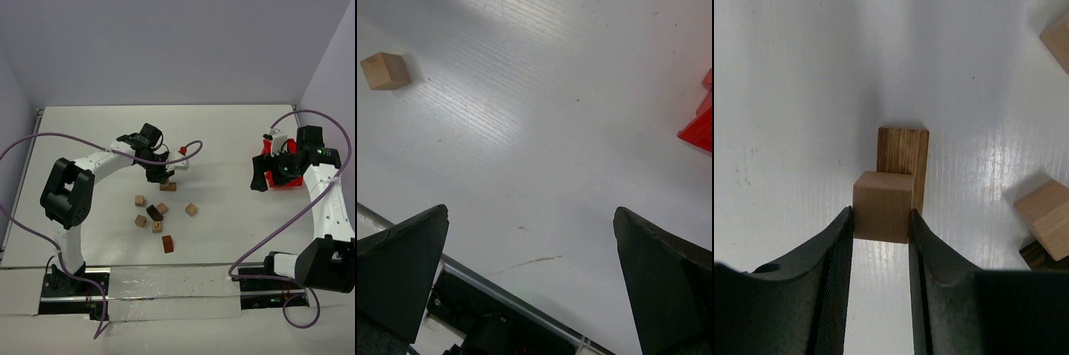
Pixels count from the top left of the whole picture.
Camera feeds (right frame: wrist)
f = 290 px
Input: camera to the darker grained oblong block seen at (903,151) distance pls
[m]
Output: 0.169 meters
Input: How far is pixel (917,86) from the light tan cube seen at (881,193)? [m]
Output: 0.072 meters
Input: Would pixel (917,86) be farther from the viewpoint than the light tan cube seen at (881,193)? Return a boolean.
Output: true
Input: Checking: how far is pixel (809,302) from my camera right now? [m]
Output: 0.064 meters
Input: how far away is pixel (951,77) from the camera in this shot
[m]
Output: 0.170 meters
